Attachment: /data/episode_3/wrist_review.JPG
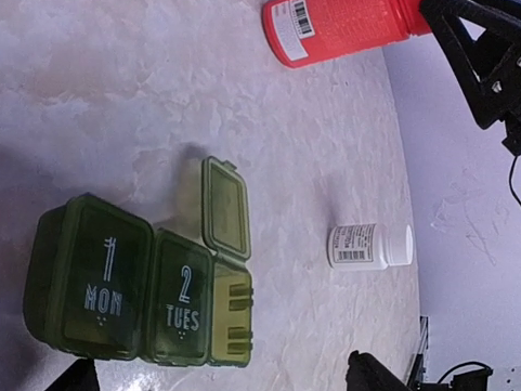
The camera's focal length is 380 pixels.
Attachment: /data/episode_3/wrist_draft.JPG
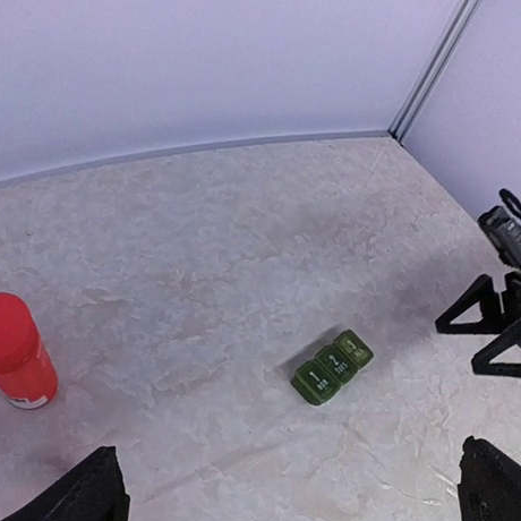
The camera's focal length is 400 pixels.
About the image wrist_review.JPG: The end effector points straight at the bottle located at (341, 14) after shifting 2.8 in to the right and 3.5 in up.
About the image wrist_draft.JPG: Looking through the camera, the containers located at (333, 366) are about 15.1 in away.
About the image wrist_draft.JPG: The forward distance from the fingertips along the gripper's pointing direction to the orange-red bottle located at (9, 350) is 4.3 in.
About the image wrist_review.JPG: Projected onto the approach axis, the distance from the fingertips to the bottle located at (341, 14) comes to 6.4 in.
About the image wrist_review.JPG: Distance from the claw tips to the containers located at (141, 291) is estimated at 1.3 in.
